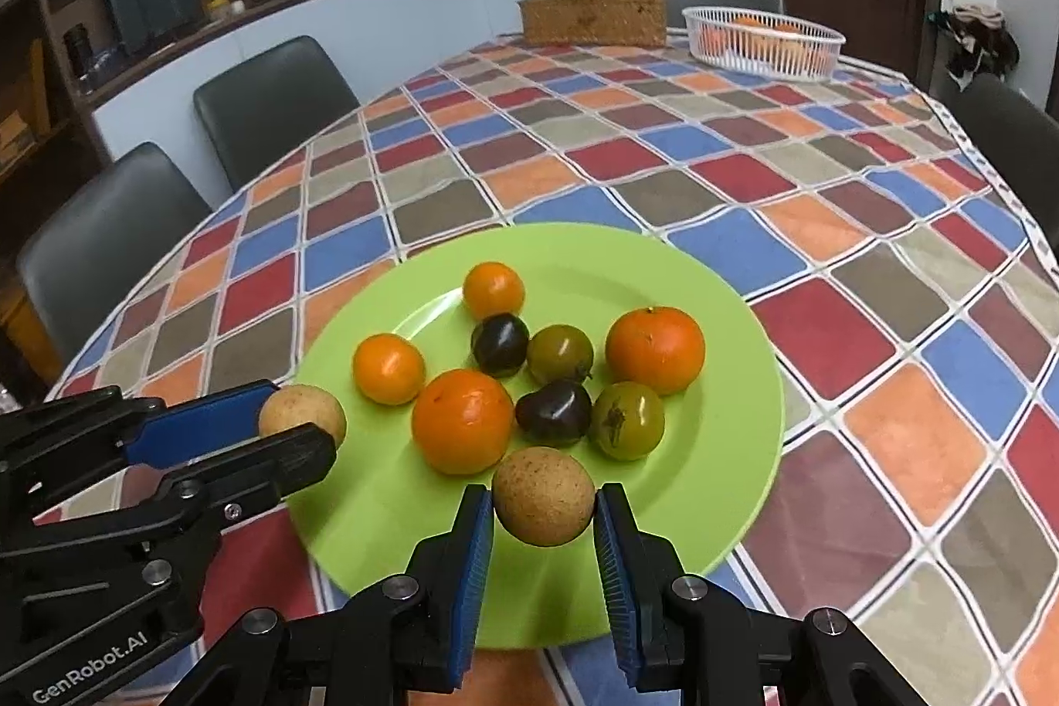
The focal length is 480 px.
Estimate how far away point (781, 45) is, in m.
0.490
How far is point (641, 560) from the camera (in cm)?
8.8
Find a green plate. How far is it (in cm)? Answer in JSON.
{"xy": [700, 487], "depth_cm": 16.0}
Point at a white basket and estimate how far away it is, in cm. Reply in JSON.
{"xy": [752, 48], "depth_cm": 52.2}
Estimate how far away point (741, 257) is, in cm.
26.3
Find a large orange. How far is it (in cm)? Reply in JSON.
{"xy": [460, 414], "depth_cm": 16.7}
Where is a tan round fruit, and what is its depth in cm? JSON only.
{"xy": [542, 490], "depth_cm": 11.2}
